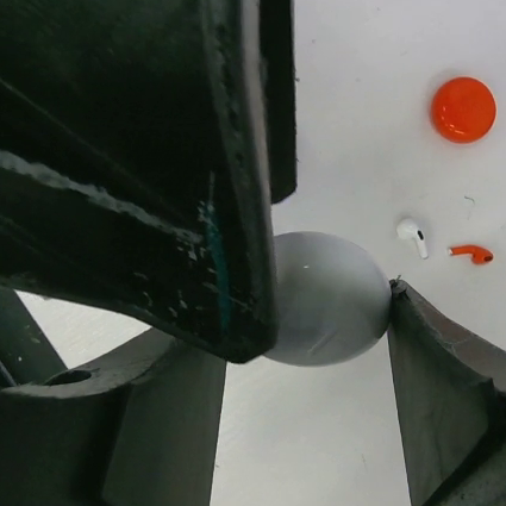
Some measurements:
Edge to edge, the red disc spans 0.049 m.
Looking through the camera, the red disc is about 0.341 m away.
